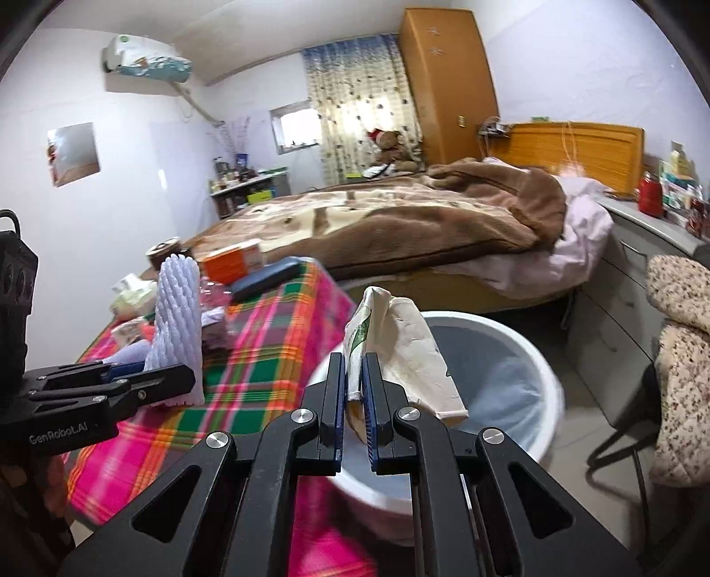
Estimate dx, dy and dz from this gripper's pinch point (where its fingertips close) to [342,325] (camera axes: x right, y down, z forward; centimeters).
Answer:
(-1.1, 2.0, 37.5)

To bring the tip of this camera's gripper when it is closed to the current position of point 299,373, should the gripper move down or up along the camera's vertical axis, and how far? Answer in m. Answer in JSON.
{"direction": "down", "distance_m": 0.051}

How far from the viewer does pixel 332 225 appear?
100.4cm

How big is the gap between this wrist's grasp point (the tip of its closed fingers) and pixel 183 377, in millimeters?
96

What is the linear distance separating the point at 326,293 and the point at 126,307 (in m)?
0.459

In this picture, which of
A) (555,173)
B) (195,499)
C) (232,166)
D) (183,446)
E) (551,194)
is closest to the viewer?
(195,499)

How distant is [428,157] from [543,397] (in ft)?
8.267

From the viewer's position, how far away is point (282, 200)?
1.849 metres

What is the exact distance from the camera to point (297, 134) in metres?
2.488

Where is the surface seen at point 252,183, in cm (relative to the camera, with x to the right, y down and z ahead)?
(-92.5, -107.9, 238.1)

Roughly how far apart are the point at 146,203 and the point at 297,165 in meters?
1.606

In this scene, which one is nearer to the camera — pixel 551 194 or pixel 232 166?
pixel 551 194

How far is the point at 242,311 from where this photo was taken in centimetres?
41.6

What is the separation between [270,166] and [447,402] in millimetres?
3023

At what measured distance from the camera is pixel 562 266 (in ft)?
1.656

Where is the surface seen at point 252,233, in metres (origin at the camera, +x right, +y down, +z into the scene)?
(-0.423, -0.273, 1.146)

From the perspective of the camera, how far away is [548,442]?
142 mm

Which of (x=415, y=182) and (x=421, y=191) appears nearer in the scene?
(x=421, y=191)

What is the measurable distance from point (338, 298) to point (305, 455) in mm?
483

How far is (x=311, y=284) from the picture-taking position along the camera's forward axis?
0.470m

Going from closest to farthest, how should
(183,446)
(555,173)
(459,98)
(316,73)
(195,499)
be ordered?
1. (195,499)
2. (183,446)
3. (555,173)
4. (459,98)
5. (316,73)

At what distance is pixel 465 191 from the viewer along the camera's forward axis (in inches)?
45.84

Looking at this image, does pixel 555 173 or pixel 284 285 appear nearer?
pixel 284 285

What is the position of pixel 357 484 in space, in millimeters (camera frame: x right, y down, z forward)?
(7, 135, 161)

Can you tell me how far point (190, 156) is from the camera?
202.3 cm

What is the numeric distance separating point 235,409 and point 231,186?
2.668 metres

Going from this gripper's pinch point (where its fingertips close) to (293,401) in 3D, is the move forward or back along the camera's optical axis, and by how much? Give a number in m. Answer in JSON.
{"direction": "forward", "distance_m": 0.122}
